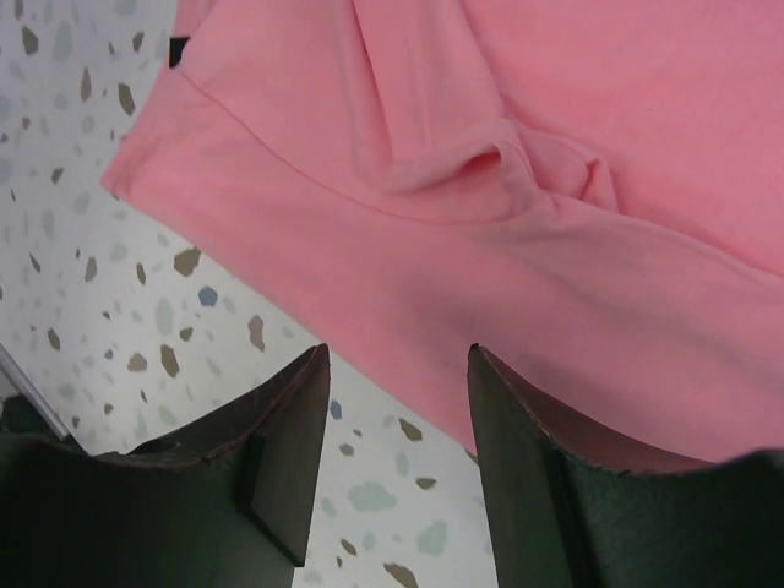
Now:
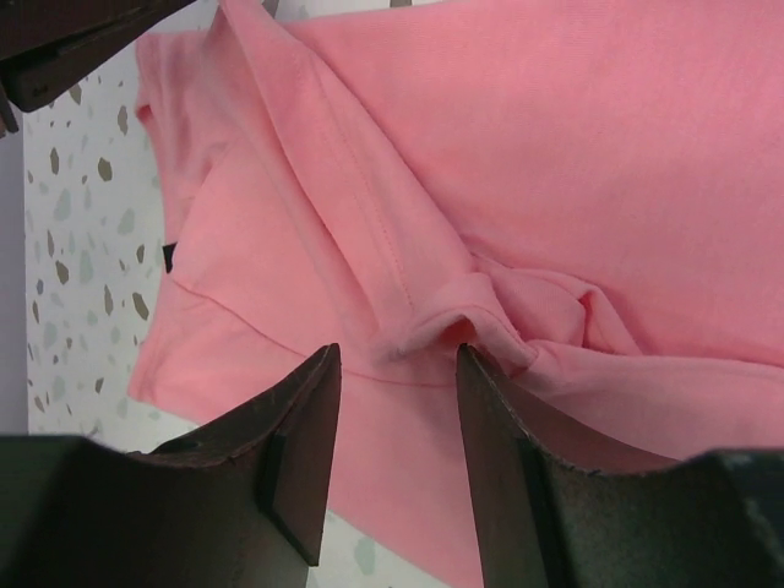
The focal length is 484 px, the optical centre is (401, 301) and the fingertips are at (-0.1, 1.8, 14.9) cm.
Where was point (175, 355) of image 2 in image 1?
[163, 154]
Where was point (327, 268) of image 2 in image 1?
[357, 93]
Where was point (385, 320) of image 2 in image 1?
[402, 154]
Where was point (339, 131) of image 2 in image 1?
out of view
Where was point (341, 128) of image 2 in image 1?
out of view
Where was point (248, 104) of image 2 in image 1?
out of view
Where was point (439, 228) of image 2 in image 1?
[481, 74]
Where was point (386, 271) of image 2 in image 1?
[415, 107]
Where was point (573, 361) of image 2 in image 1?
[569, 211]
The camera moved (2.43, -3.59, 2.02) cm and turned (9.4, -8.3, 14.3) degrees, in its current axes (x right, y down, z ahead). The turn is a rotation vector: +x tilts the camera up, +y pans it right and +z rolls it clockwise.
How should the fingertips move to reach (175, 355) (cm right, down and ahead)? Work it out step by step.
Same point in image 1: (163, 154)
Lens distortion: small
Corrected for the turn = (163, 154) rotated by (-9.4, 8.3, -14.3) degrees = (232, 292)
Disparity in y = 292 − 355 = -63 px
Pixels from centre = 292 − 301 = -9 px
Depth = (focal length × move down − pixels from centre × move ahead) / disparity = (484 × (-3.59) − (-9) × 2.02) / (-63) = (-1737.56 − (-18.18)) / (-63) = -1719.38 / (-63) = 27.3 cm
Right of the camera ≈ -12.9 cm
Down from the camera ≈ 3.1 cm
From the fingertips = (right, down, depth) − fingertips = (-12.9, 3.1, 27.3) − (-0.1, 1.8, 14.9) = (-12.8, 1.3, 12.4) cm
Between the fingers? no
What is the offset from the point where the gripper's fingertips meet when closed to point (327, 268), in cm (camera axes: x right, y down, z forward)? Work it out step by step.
Same point in image 1: (357, 93)
Lens distortion: small
Corrected for the turn = (357, 93) rotated by (-9.4, 8.3, -14.3) degrees = (390, 190)
Disparity in y = 190 − 268 = -78 px
Pixels from centre = 190 − 301 = -111 px
Depth = (focal length × move down − pixels from centre × move ahead) / disparity = (484 × (-3.59) − (-111) × 2.02) / (-78) = (-1737.56 − (-224.22)) / (-78) = -1513.34 / (-78) = 19.4 cm
Right of the camera = (x − centre x) × depth / focal length = (327 − 401) × 19.4 / 484 = -3.0 cm
Down from the camera = (y − centre y) × depth / focal length = (268 − 301) × 19.4 / 484 = -1.3 cm
From the fingertips = (right, down, depth) − fingertips = (-3.0, -1.3, 19.4) − (-0.1, 1.8, 14.9) = (-2.9, -3.1, 4.5) cm
Between the fingers? no
